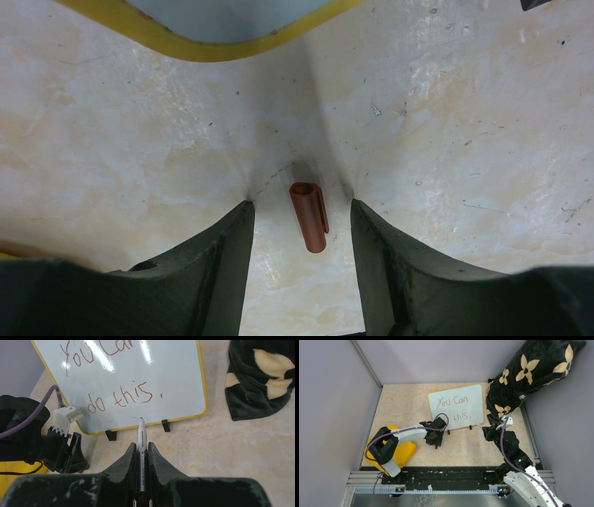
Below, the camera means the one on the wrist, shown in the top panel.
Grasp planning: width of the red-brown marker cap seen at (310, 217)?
0.015 m.
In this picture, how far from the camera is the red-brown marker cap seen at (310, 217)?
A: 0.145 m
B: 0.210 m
A
